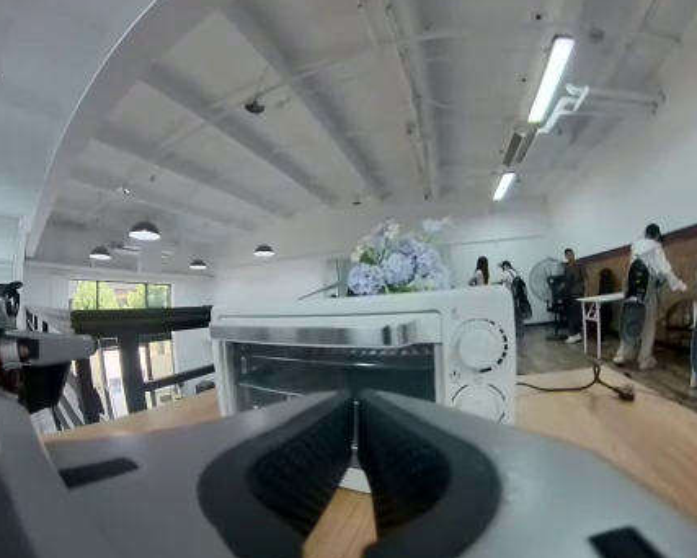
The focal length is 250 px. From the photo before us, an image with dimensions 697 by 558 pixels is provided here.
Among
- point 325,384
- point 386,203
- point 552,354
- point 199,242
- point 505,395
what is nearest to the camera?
point 505,395

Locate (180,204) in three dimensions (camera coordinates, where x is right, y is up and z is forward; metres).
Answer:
(-4.267, 1.836, 5.440)

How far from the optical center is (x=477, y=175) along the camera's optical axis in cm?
463.3

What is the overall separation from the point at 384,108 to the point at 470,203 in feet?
10.698

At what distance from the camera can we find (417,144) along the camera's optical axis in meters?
3.561

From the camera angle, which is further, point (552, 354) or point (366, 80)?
point (552, 354)

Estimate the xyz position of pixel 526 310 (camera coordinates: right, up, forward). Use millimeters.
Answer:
(3621, -680, 4314)

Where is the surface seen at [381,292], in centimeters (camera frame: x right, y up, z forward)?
(4.0, -1.7, 30.1)

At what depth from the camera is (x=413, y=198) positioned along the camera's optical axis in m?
5.688

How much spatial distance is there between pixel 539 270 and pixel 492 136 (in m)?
2.959

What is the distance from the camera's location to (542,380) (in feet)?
1.809

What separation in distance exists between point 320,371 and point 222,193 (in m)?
6.129

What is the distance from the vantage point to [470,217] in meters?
5.184

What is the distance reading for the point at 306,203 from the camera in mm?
6449

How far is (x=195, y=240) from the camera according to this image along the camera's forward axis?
6.883 metres

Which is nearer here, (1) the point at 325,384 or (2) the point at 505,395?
(2) the point at 505,395

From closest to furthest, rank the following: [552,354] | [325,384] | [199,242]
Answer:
[325,384], [552,354], [199,242]

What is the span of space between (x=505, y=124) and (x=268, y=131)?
3814 mm

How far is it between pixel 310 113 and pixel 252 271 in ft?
15.940

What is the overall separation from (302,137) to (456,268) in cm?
414.7

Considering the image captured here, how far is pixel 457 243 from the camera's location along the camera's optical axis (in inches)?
205.66

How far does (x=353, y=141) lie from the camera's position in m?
3.864

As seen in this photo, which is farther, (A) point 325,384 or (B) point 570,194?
(B) point 570,194
